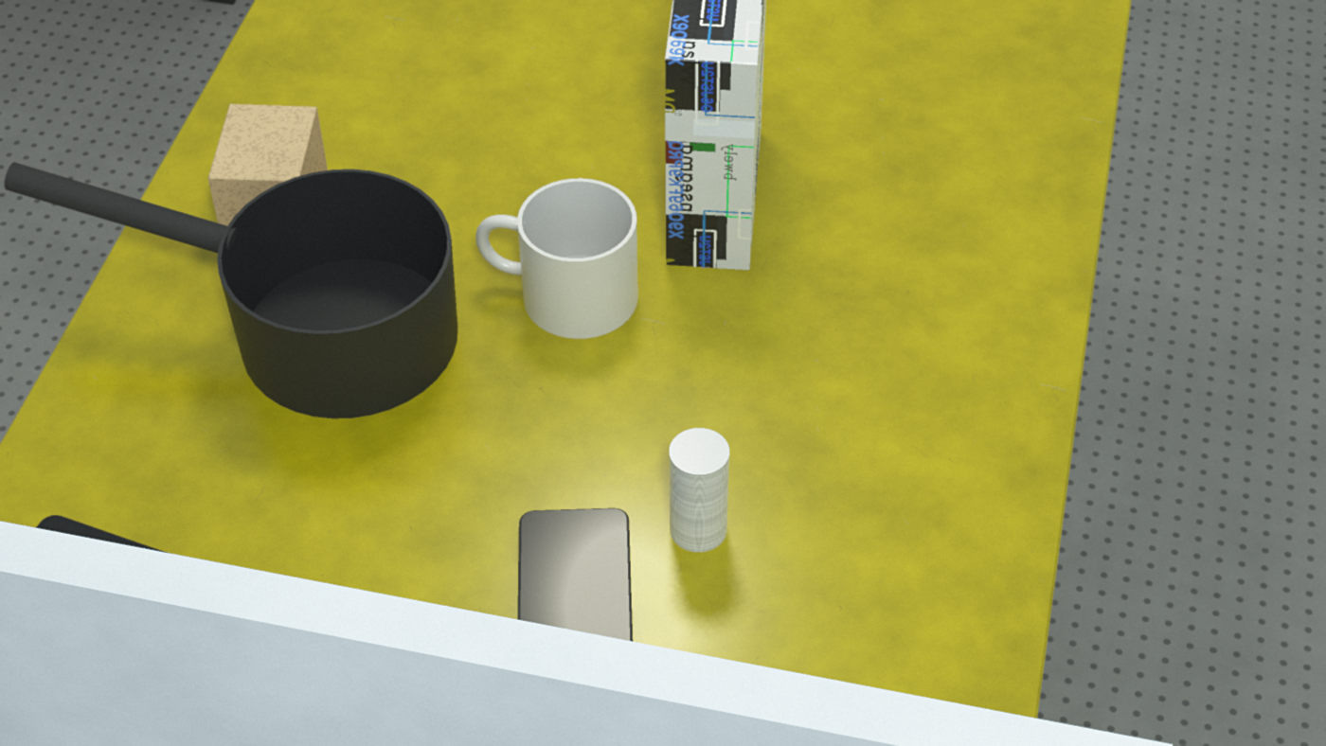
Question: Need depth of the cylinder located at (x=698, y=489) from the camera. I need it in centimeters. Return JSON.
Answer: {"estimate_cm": 141}

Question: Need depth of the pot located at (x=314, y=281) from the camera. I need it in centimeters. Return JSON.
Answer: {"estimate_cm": 163}

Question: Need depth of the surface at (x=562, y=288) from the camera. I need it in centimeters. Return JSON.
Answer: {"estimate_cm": 155}

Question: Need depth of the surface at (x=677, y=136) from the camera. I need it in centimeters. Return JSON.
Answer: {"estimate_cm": 154}

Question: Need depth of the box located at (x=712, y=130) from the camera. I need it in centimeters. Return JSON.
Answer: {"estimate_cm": 153}

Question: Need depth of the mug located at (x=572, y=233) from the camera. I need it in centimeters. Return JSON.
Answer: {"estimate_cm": 163}

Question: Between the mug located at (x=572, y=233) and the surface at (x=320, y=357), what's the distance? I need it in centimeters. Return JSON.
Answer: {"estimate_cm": 24}

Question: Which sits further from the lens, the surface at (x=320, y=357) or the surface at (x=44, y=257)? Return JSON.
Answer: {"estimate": "surface at (x=44, y=257)"}

